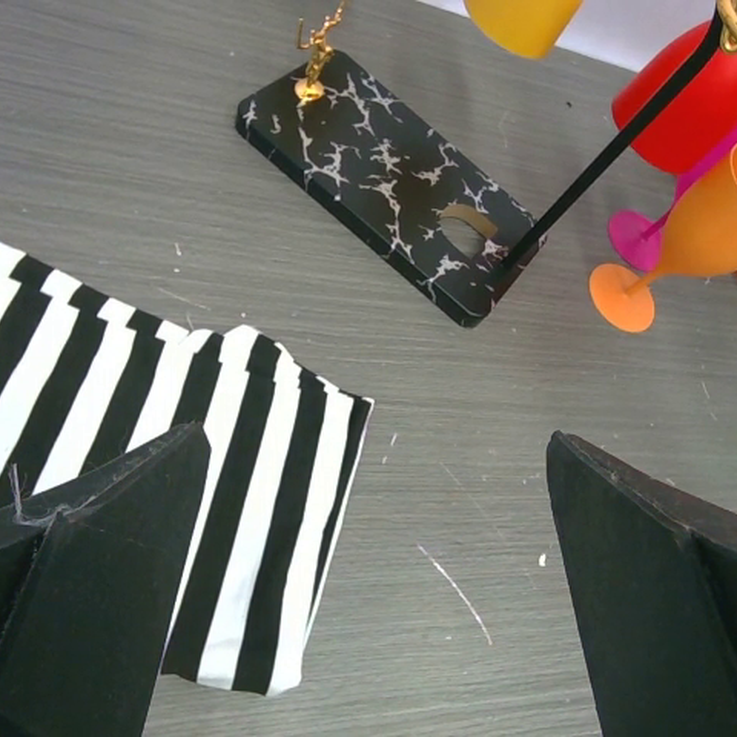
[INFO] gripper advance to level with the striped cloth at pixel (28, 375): 13.8 centimeters
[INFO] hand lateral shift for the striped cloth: Left 20.8 centimeters
